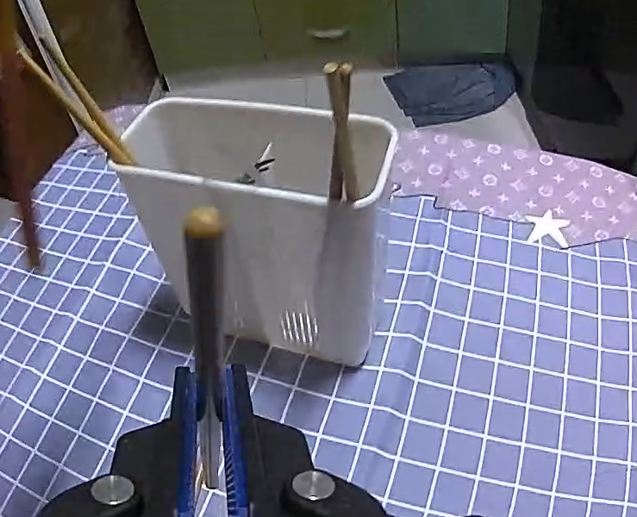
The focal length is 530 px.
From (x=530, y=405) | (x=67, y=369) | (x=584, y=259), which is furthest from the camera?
(x=584, y=259)

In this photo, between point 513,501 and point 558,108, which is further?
point 558,108

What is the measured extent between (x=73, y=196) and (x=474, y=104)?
1516mm

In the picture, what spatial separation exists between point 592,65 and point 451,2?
0.665 meters

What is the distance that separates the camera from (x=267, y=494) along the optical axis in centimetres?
8.1

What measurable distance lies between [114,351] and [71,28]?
1.205 m

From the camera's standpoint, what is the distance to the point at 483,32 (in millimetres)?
1698

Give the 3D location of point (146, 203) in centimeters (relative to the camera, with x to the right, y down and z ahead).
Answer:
(-9.0, -2.9, 27.1)

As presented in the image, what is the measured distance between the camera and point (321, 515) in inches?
2.96

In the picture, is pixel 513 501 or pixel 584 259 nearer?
pixel 513 501

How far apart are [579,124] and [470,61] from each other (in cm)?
66.1

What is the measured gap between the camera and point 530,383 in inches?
13.08

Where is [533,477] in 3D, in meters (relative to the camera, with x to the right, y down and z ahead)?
(0.139, 0.131, 0.291)

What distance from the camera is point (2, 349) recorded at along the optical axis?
1.223ft

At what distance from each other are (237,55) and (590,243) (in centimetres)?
164.1

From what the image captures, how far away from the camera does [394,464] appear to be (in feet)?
1.003

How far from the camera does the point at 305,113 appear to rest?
269 millimetres

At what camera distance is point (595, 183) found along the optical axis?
0.443 m

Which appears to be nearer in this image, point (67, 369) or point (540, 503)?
point (540, 503)

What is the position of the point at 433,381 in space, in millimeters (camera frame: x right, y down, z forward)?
(78, 79, 339)

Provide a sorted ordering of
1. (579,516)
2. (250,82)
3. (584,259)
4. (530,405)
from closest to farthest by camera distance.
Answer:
(579,516) → (530,405) → (584,259) → (250,82)

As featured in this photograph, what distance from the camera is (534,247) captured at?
15.86 inches

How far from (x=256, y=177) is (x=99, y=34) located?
1384 millimetres
